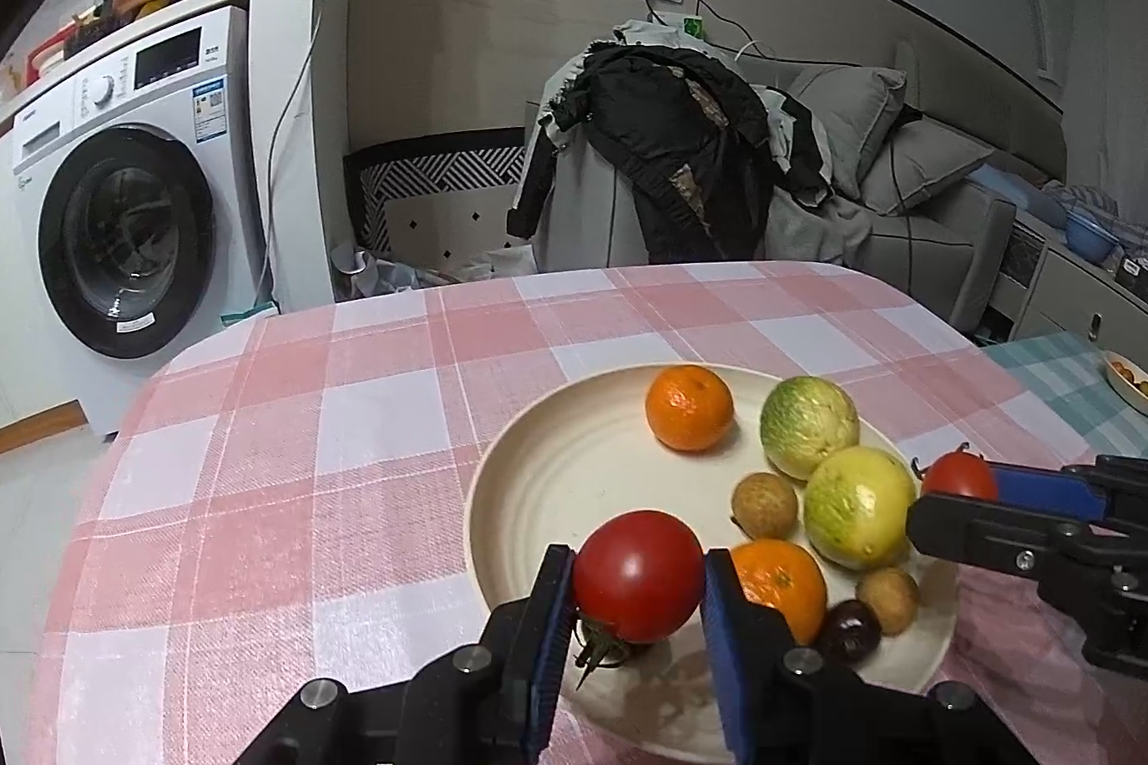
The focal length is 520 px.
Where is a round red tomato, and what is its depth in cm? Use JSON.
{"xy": [639, 574], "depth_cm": 10.6}
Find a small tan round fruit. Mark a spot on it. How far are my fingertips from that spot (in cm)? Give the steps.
Where the fingertips would meet: pixel (636, 563), depth ≈ 13.1 cm
Small tan round fruit: pixel (765, 505), depth ≈ 19.5 cm
Ahead = object depth − fingertip depth = 19.5 − 13.1 = 6.4 cm
Right of the fingertips ≈ 5.0 cm
Down from the fingertips ≈ -0.5 cm
Distance = √(ahead² + right² + down²) = √(6.4² + 5.0² + (-0.5)²) = 8.1 cm
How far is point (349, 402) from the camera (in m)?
0.260
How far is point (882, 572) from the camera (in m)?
0.173
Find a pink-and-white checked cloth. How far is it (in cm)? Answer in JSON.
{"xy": [268, 529], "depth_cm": 18.6}
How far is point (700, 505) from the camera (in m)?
0.223
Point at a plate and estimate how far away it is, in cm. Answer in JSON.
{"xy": [579, 457], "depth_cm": 23.5}
